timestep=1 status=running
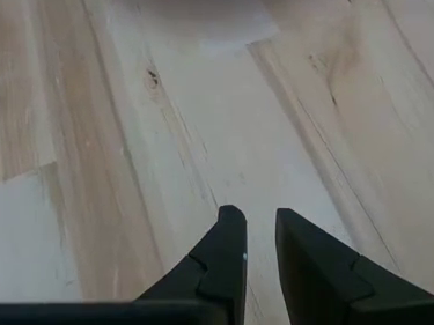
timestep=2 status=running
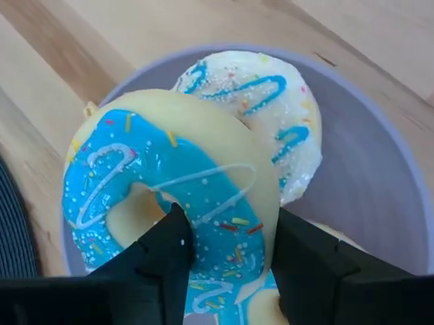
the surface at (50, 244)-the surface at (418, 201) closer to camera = surface at (418, 201)
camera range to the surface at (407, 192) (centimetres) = 12.6
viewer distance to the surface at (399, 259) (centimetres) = 13.1
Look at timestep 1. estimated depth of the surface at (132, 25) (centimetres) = 21.5
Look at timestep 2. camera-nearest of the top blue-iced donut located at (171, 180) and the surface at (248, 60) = top blue-iced donut located at (171, 180)
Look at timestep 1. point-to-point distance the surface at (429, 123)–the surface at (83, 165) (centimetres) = 16.1
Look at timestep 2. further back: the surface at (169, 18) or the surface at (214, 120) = surface at (169, 18)
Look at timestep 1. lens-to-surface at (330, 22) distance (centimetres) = 20.1
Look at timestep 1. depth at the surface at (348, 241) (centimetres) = 15.0
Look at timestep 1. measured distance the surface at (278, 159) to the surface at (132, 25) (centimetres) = 11.7
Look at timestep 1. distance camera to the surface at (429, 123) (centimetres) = 16.9
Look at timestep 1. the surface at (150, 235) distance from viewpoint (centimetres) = 16.0
